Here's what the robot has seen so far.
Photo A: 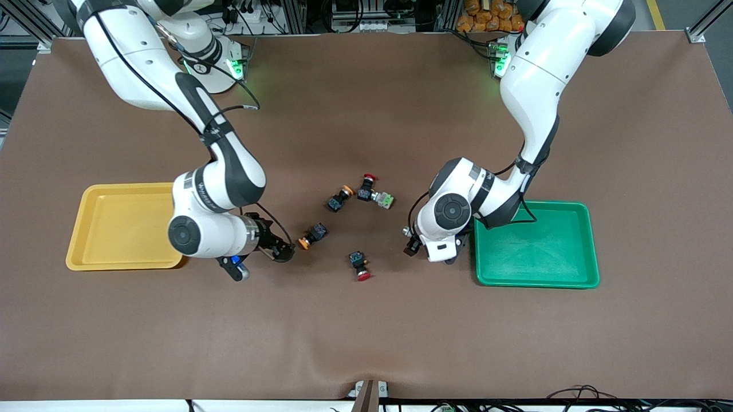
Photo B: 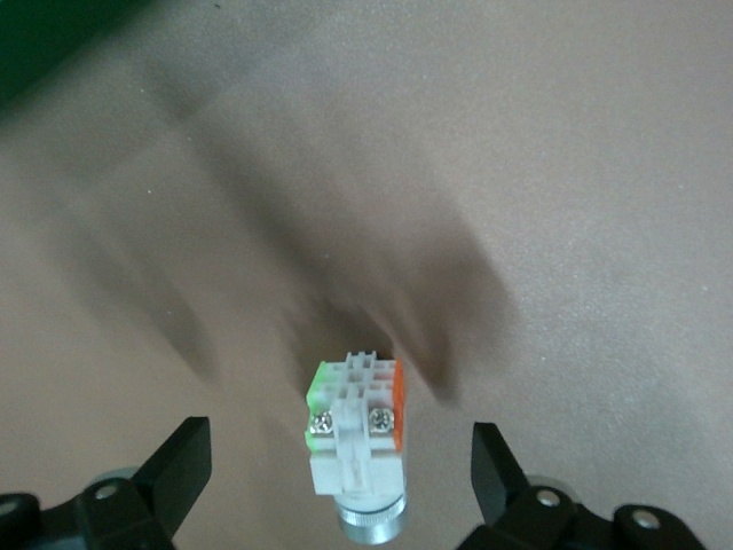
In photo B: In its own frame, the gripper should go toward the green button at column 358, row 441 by 7 mm to the right and 15 mm up.
